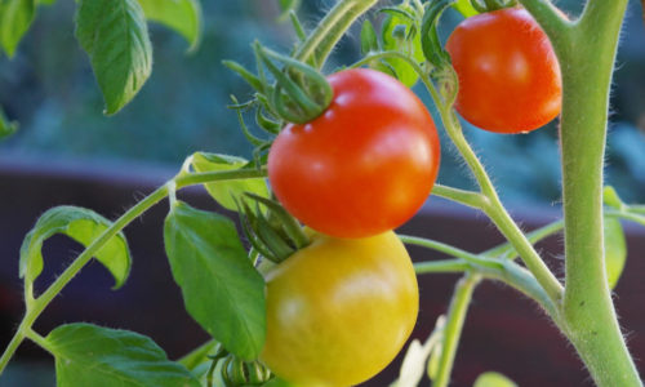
Depth to the tomato calyx at (285, 88), please.
a: 25.1 centimetres b: 11.2 centimetres c: 37.5 centimetres d: 16.8 centimetres
c
Depth to the green foliage at (217, 279), please.
a: 71.8 centimetres b: 39.3 centimetres
b
Depth to the green vine stem at (484, 183), please.
a: 83.8 centimetres b: 22.7 centimetres c: 43.6 centimetres d: 11.8 centimetres
c
Depth to point (590, 169), please.
a: 64.6 centimetres b: 41.1 centimetres
b
Depth to the ripe red tomato at (357, 158), please.
a: 92.2 centimetres b: 37.7 centimetres c: 144.2 centimetres d: 58.9 centimetres
b
Depth to point (530, 105), please.
a: 43.8 centimetres b: 73.0 centimetres
a
depth from camera for point (603, 50)
a: 18.4 centimetres b: 59.9 centimetres c: 40.4 centimetres d: 27.3 centimetres
c
